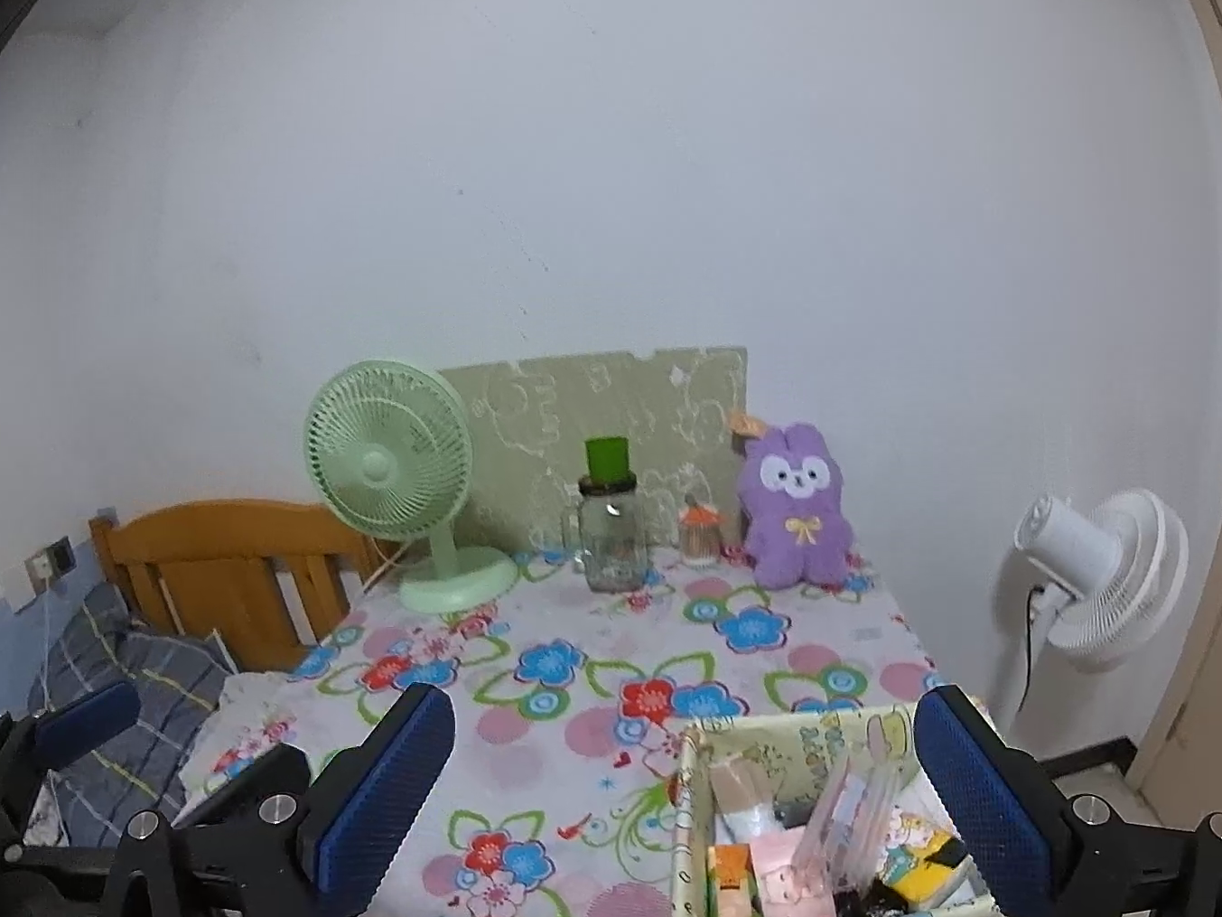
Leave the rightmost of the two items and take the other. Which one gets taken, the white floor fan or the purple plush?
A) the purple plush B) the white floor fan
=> A
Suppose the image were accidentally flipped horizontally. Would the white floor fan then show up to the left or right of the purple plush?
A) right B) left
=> B
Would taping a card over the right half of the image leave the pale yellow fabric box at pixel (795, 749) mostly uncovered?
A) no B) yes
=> A
